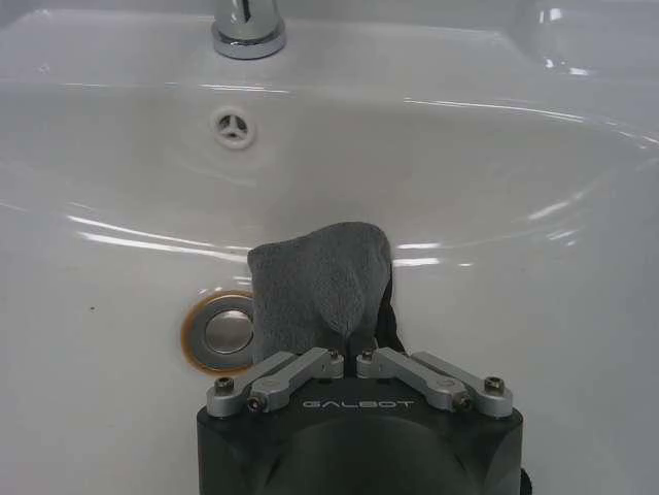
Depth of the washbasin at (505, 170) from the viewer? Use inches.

~9.6 in

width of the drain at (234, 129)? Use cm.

~2.7 cm

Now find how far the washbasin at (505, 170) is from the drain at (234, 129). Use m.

~0.170 m

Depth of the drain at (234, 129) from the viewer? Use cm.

~25.1 cm

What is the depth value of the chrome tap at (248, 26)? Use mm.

~252 mm

